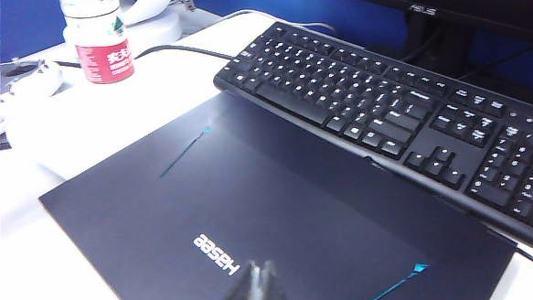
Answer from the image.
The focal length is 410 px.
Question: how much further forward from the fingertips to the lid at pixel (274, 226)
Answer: ~7.3 inches

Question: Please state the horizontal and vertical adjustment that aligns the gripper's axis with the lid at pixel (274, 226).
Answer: left by 0.6 inches; down by 7.5 inches

